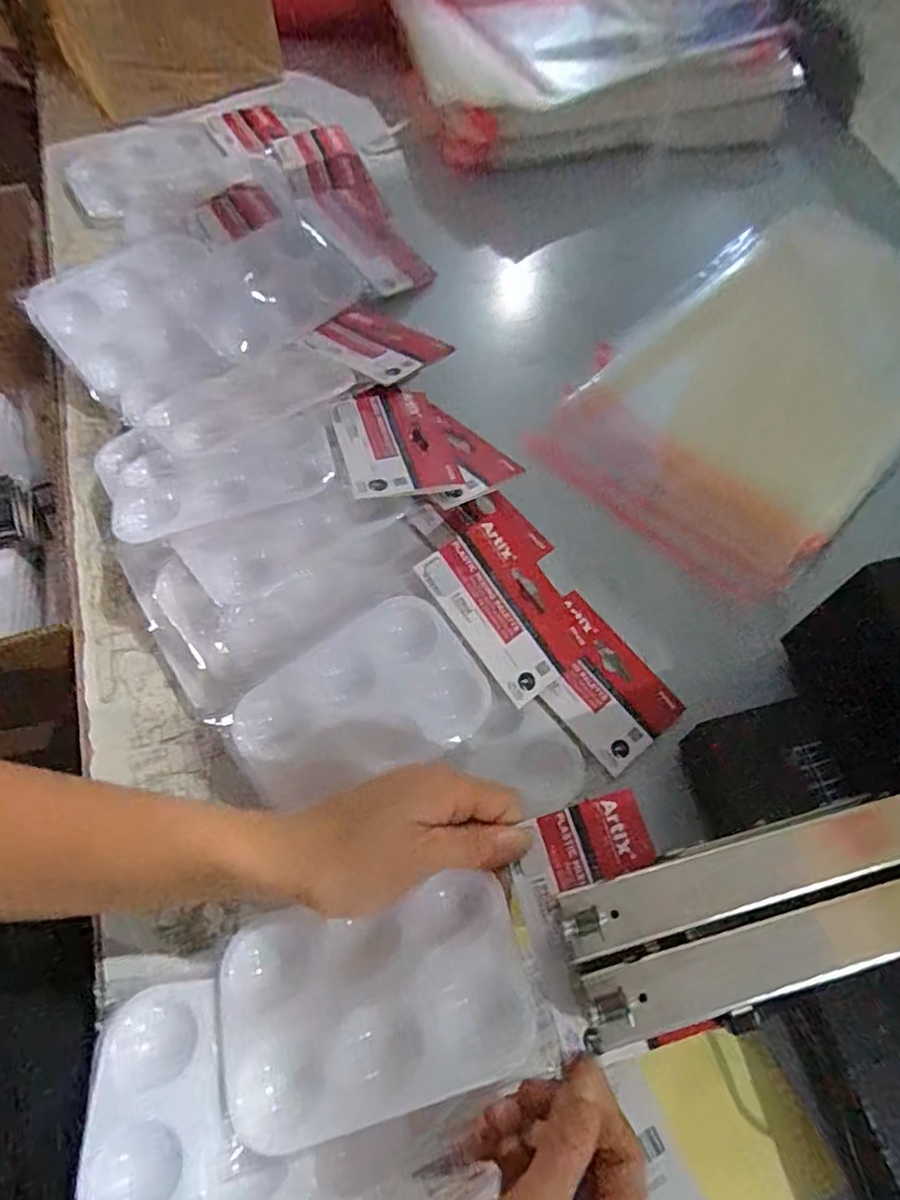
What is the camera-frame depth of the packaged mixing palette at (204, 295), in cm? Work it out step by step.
Edge pixels: (63, 363), (369, 219)
Actual size across the line of sight ≈ 24.7 cm
Size in pixels = √((369 − 63)² + (363 − 219)²) = 338 px
Focal length ≈ 630 px
Depth = focal length × actual size / size in pixels = 630 × 24.7 / 338 = 46.0 cm
